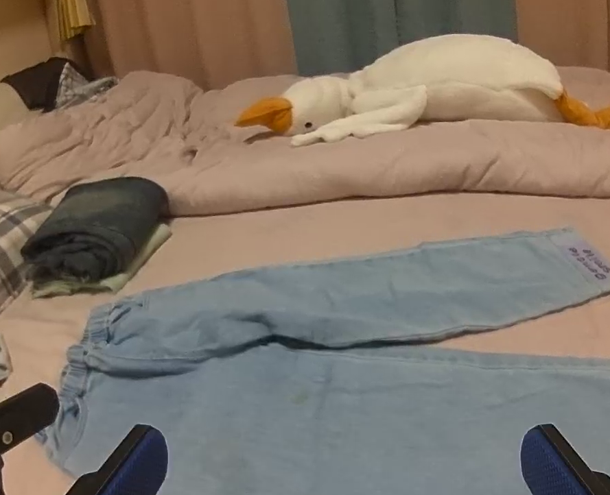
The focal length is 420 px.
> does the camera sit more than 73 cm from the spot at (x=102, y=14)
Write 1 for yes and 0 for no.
1
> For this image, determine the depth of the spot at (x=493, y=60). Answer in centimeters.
68.9 cm from the camera.
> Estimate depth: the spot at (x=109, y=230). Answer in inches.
It's about 22.7 in away.
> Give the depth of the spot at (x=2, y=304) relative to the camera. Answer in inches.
About 24.7 in.
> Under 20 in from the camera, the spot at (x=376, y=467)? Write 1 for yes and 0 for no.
1
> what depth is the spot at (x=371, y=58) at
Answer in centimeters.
I'd estimate 127.6 cm.
